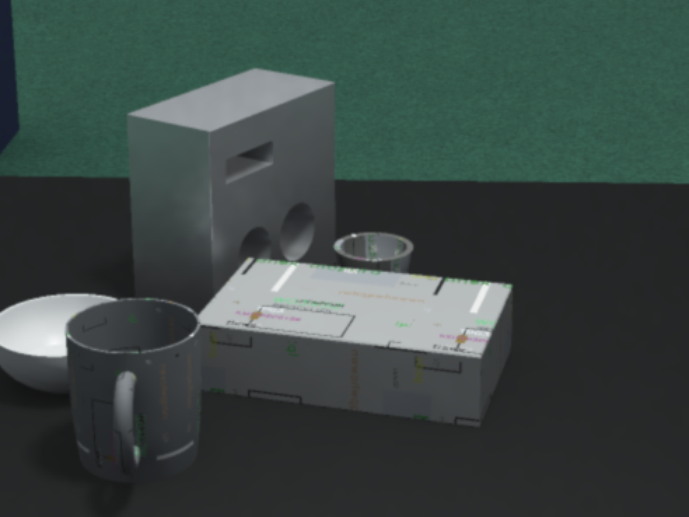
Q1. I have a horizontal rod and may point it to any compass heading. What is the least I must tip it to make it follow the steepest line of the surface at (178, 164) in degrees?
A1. 90

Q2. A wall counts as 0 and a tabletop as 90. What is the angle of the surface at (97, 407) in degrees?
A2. 2

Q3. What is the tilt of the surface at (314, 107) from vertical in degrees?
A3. 0

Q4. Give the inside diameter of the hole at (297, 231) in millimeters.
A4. 41

